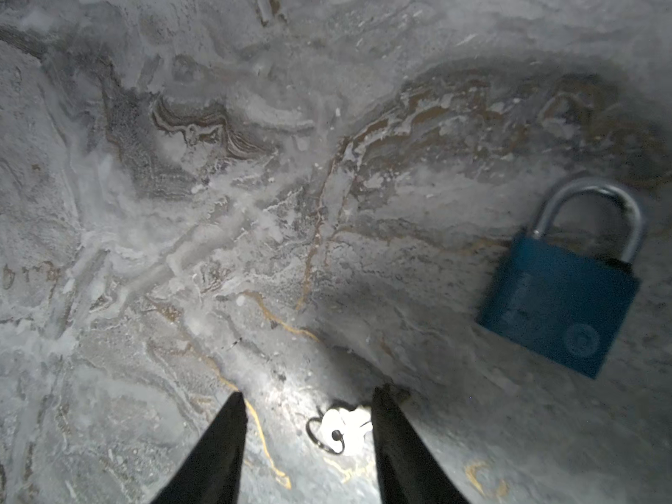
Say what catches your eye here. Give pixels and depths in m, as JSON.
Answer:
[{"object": "blue padlock", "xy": [559, 302], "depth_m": 0.104}, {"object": "small silver key", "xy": [346, 427], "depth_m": 0.129}]

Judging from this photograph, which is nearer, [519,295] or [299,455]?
[519,295]

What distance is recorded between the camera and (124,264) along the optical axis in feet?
0.52

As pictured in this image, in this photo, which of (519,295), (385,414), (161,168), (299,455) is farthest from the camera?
(161,168)

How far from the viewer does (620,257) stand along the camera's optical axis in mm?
109

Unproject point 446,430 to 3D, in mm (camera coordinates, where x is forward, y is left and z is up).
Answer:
(122, -44, -67)

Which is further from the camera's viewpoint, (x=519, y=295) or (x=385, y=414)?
(x=519, y=295)

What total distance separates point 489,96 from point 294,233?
0.331ft

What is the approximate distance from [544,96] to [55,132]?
0.921 ft

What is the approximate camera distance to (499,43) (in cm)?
12.5

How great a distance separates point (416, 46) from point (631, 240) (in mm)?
108

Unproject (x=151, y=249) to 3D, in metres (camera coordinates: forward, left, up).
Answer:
(0.154, 0.107, 0.001)

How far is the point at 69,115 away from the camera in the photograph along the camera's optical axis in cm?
17.3

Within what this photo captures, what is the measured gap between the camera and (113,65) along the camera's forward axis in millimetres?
168

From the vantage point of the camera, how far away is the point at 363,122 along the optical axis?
0.13 m

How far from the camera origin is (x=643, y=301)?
0.11 m

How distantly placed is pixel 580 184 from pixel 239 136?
0.15 m

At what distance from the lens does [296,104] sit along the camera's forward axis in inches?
5.57
